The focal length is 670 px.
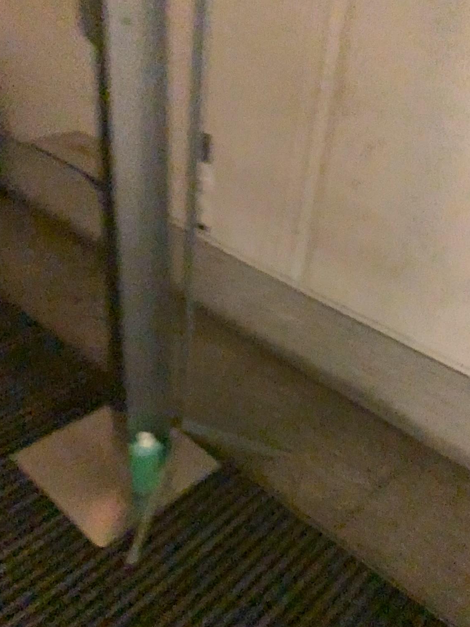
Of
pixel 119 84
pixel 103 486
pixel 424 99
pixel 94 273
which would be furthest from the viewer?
pixel 94 273

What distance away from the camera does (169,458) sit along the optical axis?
5.89 feet

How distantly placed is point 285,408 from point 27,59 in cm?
156

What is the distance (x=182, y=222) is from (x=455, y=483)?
3.87 ft

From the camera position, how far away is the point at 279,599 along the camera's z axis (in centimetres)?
148

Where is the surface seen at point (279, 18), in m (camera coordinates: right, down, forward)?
(0.11, -0.75, 1.72)

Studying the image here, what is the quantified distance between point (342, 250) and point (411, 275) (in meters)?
0.22

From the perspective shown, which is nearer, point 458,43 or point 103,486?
point 458,43

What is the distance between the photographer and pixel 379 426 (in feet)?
6.52

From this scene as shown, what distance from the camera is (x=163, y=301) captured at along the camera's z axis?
211cm

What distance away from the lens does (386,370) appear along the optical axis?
1.95m

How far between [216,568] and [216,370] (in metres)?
0.73

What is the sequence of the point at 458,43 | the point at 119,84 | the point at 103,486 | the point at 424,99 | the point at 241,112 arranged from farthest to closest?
the point at 241,112 > the point at 103,486 > the point at 424,99 > the point at 458,43 > the point at 119,84

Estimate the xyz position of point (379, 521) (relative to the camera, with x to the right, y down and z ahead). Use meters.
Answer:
(0.37, 0.52, 1.68)

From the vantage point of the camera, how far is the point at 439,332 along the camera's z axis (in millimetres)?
1774

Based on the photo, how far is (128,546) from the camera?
156 cm

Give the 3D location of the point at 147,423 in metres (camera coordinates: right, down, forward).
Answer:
(-0.23, 0.29, 1.74)

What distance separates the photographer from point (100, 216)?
1.35m

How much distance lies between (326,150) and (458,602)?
3.80 feet

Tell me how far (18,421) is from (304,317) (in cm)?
88

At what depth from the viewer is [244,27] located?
181cm

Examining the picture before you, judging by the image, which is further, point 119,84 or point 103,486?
point 103,486

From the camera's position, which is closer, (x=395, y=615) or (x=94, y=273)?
(x=395, y=615)
